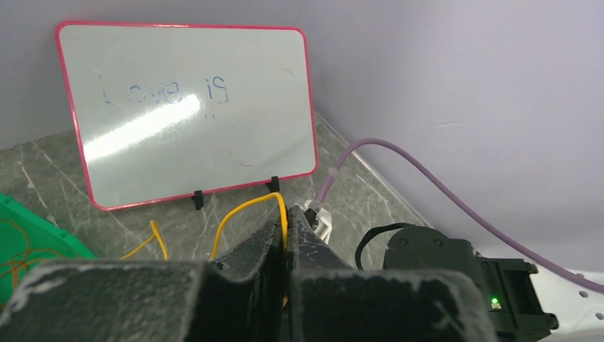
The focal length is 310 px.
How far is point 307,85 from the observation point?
633 millimetres

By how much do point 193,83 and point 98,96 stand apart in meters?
0.15

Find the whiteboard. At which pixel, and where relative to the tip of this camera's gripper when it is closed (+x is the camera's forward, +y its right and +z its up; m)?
(142, 125), offset (0.368, -0.262, 0.097)

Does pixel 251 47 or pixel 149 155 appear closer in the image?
pixel 149 155

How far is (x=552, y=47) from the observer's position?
1.580 feet

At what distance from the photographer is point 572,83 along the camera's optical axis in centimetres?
48.4

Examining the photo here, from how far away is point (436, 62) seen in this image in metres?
0.61

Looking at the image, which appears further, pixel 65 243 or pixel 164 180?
pixel 164 180

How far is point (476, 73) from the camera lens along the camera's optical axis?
57.2cm

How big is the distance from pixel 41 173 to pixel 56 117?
10.6 centimetres

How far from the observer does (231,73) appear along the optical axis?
0.57 m

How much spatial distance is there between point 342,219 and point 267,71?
34.2 cm

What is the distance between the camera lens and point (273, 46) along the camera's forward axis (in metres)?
0.59

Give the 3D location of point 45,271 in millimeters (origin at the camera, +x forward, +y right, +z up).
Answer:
(34, -29, -11)

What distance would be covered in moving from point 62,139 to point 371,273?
0.70 m

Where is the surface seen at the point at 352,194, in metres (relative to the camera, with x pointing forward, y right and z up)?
(0.719, 0.121, -0.050)

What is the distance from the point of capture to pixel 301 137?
0.64 metres
